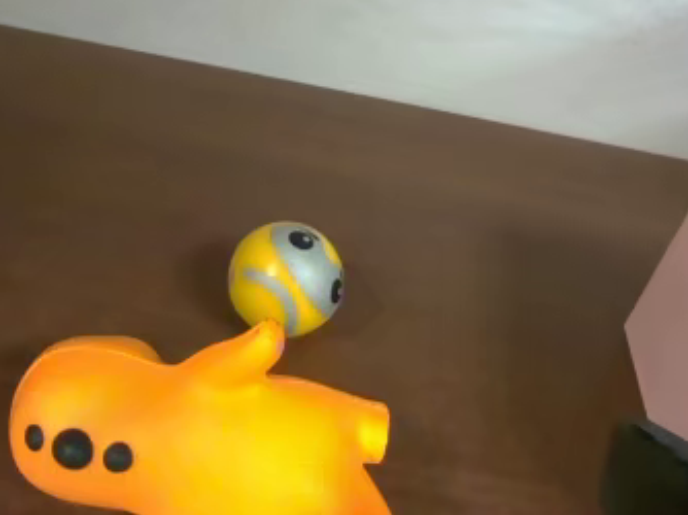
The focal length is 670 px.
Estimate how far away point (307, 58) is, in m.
0.61
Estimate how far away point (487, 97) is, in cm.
59.9
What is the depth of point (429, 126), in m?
0.58
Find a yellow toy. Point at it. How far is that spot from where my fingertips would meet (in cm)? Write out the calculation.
Where the fingertips would meet: pixel (284, 456), depth ≈ 9.5 cm
Yellow toy: pixel (221, 448), depth ≈ 22.2 cm
Forward = object depth - fingertip depth = 22.2 - 9.5 = 12.7 cm
Right of the fingertips ≈ -2.2 cm
Down from the fingertips ≈ 4.2 cm
Distance = sqrt(forward^2 + right^2 + down^2) = sqrt(12.7^2 + (-2.2)^2 + 4.2^2) = 13.6 cm
